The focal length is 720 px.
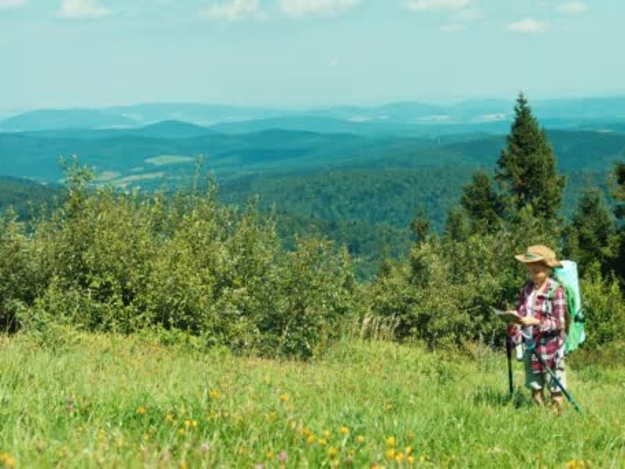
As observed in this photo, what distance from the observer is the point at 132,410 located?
14.9 ft

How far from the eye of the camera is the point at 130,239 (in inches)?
521

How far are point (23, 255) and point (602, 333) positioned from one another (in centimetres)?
1437

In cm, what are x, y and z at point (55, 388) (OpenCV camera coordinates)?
(-179, 108, 505)

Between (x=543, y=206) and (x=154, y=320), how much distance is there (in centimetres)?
4687

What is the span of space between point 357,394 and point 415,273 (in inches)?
869

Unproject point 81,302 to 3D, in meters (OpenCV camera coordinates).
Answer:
(-3.97, 1.17, 12.44)

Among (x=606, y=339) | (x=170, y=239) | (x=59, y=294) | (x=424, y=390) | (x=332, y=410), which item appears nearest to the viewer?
(x=332, y=410)

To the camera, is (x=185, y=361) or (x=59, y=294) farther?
(x=59, y=294)

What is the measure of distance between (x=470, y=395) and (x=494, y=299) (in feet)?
56.7

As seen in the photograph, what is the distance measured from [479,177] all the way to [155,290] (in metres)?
47.2

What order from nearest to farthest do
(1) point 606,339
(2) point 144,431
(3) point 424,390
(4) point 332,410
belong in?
(2) point 144,431 < (4) point 332,410 < (3) point 424,390 < (1) point 606,339

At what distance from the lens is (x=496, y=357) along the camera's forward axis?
1246 cm

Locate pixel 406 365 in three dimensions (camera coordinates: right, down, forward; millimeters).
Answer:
(1298, 1809, 9885)

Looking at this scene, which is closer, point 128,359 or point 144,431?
point 144,431

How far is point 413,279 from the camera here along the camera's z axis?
89.2 ft

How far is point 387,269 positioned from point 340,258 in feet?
140

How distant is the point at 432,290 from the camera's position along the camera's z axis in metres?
23.3

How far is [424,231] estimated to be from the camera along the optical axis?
6595 centimetres

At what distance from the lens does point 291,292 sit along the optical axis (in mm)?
15016

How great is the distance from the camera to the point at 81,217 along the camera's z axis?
1379cm

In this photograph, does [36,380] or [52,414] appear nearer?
[52,414]

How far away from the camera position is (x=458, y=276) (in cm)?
2746
